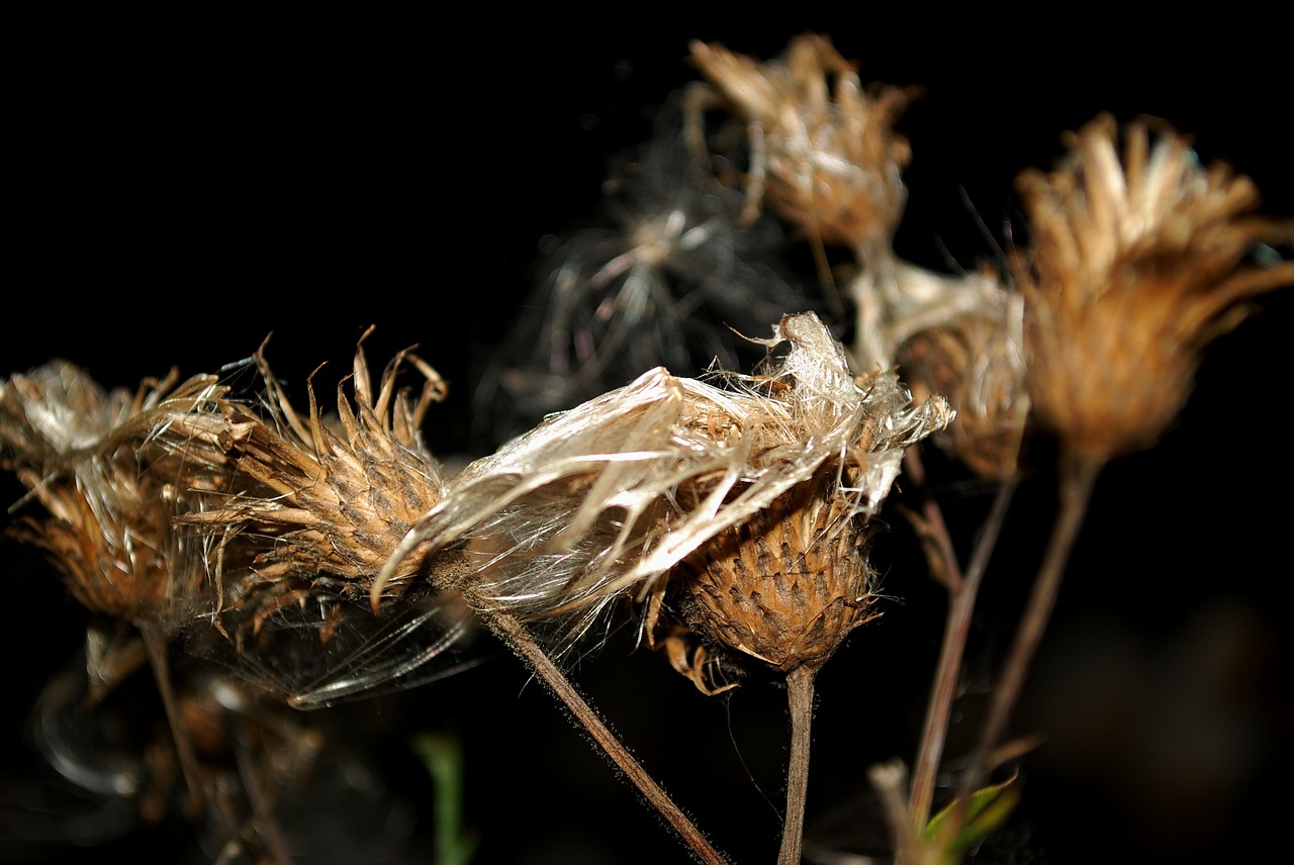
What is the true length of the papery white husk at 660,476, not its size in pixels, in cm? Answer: 3.2 cm.
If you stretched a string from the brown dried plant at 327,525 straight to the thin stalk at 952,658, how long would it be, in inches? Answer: 1.5 in.
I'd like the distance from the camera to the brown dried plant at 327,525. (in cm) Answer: 5.8 cm.
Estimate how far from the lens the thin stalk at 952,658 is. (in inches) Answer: 2.8 in.
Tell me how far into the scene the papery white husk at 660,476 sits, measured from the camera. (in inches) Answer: 2.2 in.
